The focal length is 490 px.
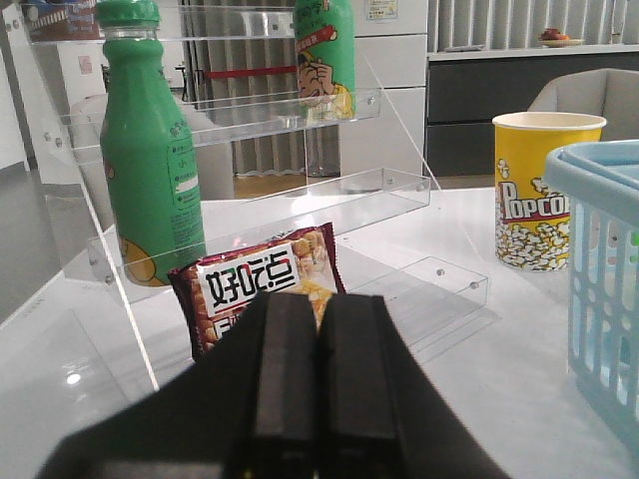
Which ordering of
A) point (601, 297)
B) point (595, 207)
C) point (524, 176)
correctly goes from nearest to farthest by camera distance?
point (595, 207), point (601, 297), point (524, 176)

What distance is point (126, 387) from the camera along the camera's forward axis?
1.390 ft

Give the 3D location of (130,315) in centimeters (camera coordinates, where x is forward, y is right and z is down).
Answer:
(33.6, -13.0, 6.7)

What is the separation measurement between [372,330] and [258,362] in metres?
0.024

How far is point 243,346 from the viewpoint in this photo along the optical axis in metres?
0.089

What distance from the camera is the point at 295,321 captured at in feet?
0.334

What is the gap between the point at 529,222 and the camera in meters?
0.573

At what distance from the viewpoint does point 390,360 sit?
3.44 inches

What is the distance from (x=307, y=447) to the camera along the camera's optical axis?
0.234ft

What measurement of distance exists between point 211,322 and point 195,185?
0.349 feet

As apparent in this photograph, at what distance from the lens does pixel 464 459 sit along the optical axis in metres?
0.067

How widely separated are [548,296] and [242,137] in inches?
14.52

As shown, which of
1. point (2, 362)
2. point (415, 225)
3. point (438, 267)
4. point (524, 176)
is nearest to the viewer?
point (2, 362)

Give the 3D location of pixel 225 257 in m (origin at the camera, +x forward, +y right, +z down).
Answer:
(0.362, -0.070, 0.030)

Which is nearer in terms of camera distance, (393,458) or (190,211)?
(393,458)

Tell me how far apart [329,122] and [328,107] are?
0.016 m

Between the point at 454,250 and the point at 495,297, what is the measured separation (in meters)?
0.134

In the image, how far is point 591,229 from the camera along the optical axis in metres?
0.338

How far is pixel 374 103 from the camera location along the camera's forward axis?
562 mm

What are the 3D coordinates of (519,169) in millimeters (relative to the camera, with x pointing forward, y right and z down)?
(558, 226, -55)

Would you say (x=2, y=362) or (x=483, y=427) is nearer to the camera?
(x=483, y=427)

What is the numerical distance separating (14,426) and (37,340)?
0.428 feet

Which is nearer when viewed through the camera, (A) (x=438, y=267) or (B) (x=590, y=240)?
(B) (x=590, y=240)
